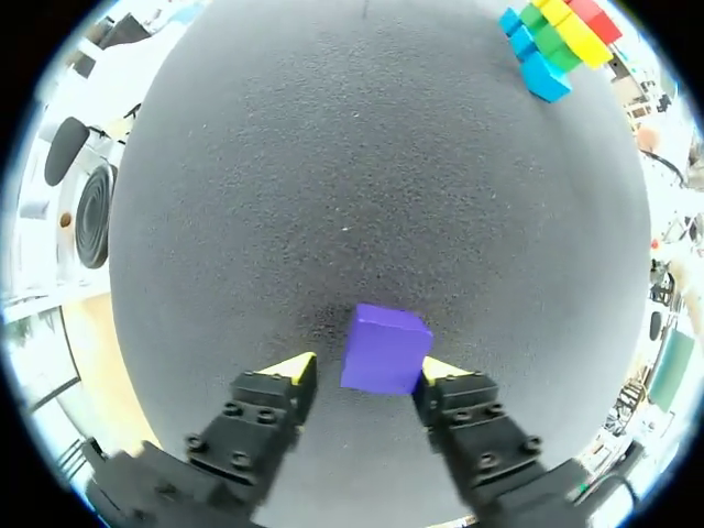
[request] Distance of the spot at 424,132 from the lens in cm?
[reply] 10.8 centimetres
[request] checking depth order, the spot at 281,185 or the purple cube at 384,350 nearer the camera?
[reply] the purple cube at 384,350
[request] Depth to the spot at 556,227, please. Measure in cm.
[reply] 12.0 centimetres
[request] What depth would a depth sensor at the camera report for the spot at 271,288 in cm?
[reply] 11.1 centimetres
